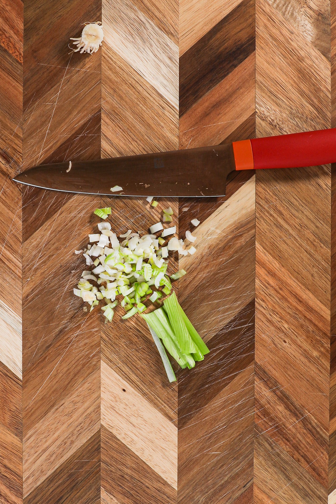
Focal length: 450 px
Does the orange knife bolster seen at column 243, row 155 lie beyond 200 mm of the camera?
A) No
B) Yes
B
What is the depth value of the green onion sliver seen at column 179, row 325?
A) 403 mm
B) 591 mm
A
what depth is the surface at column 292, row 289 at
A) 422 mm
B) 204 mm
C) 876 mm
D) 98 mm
A
